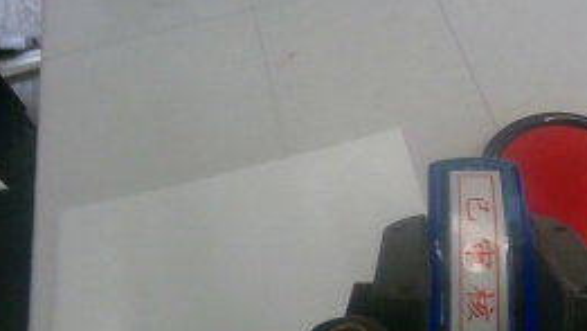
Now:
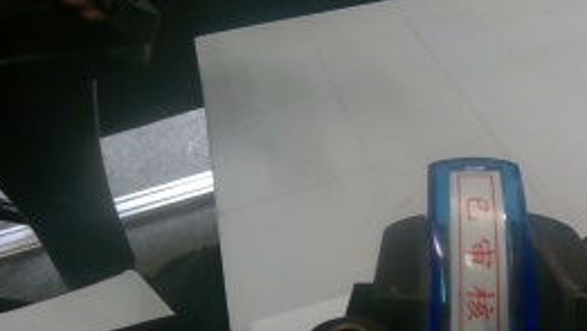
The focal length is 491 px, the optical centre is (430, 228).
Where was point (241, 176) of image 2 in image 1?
[81, 9]
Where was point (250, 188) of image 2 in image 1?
[90, 25]
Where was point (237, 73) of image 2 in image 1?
out of view
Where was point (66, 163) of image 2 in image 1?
out of view
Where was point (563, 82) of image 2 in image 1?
out of view
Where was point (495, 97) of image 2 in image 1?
out of view
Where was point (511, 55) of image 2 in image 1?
out of view
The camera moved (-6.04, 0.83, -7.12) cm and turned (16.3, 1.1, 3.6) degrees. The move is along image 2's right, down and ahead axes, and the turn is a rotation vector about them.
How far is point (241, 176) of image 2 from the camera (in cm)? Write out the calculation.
Match in image 1: (81, 9)
Lens distortion: small
With the camera's turn undone = (81, 9) rotated by (-16.3, -1.1, -3.6) degrees = (85, 180)
Disparity in x = 85 - 241 = -156 px
Pixels from centre = 85 - 430 = -345 px
Depth = (focal length * move right - pixels from centre * move ahead) / disparity = (491 * (-6.04) - (-345) * (-7.12)) / (-156) = (-2965.64 - 2456.4) / (-156) = -5422.04 / (-156) = 34.8 cm
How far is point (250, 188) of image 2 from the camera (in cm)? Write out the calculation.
Match in image 1: (90, 25)
Lens distortion: small
With the camera's turn undone = (90, 25) rotated by (-16.3, -1.1, -3.6) degrees = (92, 194)
Disparity in x = 92 - 250 = -158 px
Pixels from centre = 92 - 430 = -338 px
Depth = (focal length * move right - pixels from centre * move ahead) / disparity = (491 * (-6.04) - (-338) * (-7.12)) / (-158) = (-2965.64 - 2406.56) / (-158) = -5372.2 / (-158) = 34.0 cm
